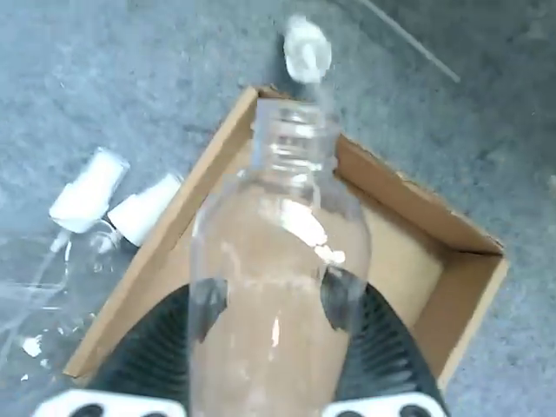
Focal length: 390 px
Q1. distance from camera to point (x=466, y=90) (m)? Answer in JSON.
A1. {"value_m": 0.243}

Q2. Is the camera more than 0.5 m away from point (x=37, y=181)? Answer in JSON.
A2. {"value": false}

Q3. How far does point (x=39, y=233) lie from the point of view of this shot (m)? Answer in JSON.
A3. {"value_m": 0.209}

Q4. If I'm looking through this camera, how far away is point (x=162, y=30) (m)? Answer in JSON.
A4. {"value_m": 0.222}

